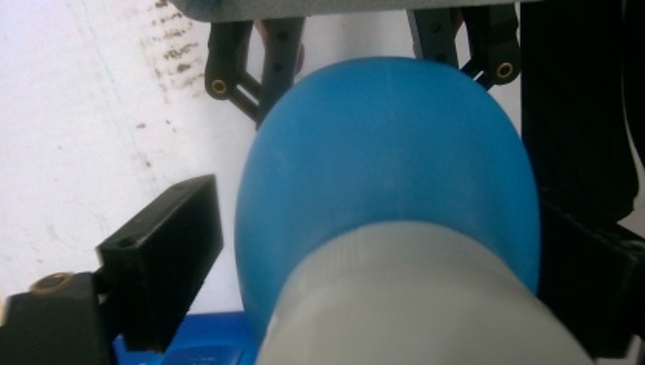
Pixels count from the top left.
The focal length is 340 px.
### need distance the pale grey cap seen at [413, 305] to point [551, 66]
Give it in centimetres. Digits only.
35.8

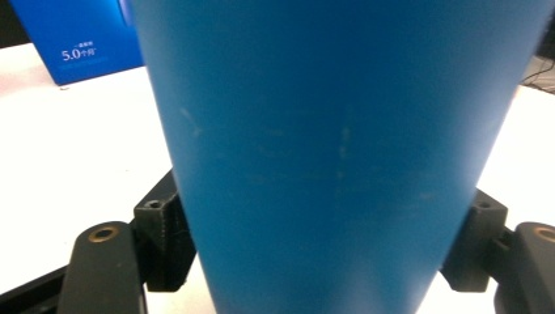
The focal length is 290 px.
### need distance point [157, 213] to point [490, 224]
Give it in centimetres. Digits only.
8.2

